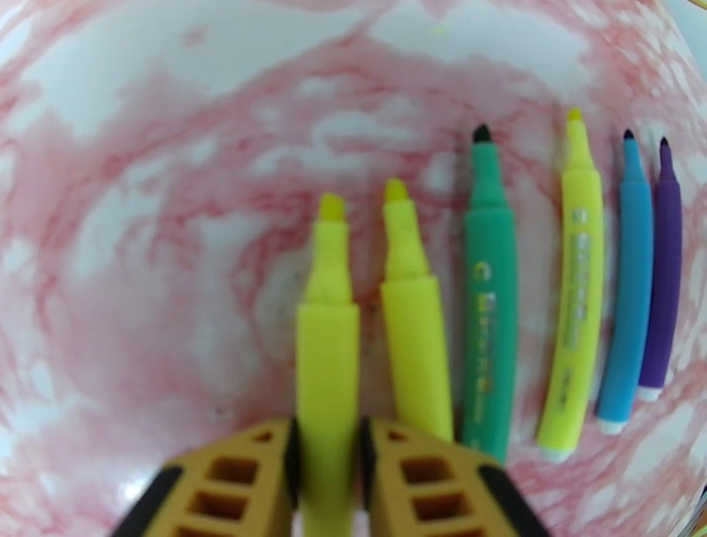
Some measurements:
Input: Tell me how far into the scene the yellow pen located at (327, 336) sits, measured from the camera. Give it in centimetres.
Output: 8.4 cm
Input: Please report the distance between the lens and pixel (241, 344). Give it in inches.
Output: 3.7 in
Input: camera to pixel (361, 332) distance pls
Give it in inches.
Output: 3.9 in
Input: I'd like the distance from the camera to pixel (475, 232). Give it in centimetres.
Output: 9.4 cm
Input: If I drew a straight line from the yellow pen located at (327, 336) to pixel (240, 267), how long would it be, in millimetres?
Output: 30 mm
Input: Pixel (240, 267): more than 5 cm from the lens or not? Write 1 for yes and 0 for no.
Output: 1
